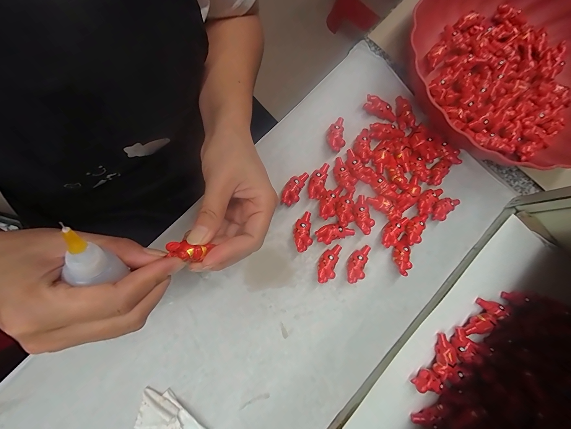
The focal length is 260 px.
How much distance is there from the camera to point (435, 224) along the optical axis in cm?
28.2

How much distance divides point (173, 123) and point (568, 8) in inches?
19.07

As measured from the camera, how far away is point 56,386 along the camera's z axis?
0.759ft

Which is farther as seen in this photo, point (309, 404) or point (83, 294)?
point (309, 404)

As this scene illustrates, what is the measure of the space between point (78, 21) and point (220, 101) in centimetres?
10.3

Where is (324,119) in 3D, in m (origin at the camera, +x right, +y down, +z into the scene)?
(0.045, -0.108, 0.288)

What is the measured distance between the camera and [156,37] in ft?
0.637

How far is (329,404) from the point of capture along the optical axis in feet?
0.814

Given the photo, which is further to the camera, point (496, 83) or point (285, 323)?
point (496, 83)

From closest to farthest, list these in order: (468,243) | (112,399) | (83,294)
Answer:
1. (83,294)
2. (112,399)
3. (468,243)

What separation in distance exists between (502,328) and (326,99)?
0.951 feet

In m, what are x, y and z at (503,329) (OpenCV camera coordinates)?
(0.205, 0.107, 0.242)

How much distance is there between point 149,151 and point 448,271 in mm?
340

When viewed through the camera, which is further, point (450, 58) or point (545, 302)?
point (450, 58)

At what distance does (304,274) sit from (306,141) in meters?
0.144

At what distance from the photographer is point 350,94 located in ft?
0.970

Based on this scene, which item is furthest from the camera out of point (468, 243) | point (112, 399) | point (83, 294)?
point (468, 243)

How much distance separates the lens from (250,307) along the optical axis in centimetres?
25.5

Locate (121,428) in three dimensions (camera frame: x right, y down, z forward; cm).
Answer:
(-14.6, 19.0, 22.9)

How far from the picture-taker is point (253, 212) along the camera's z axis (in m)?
0.197

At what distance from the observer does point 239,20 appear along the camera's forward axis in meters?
0.279

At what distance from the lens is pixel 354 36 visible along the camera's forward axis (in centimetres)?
109.7

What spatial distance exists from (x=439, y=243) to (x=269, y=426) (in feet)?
0.830
